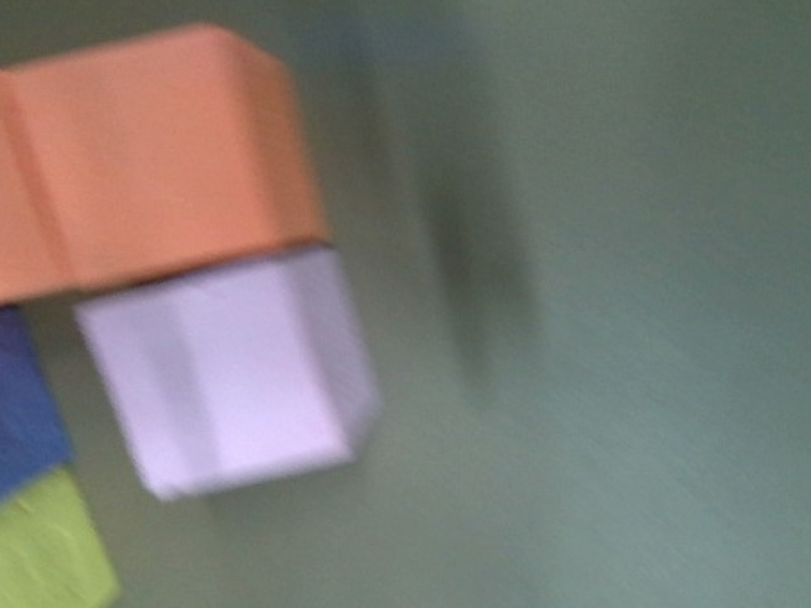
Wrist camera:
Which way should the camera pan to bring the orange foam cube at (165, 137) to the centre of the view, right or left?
Left
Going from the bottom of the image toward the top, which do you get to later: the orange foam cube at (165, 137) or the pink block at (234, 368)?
The orange foam cube
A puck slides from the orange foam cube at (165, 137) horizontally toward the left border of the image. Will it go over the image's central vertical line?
No
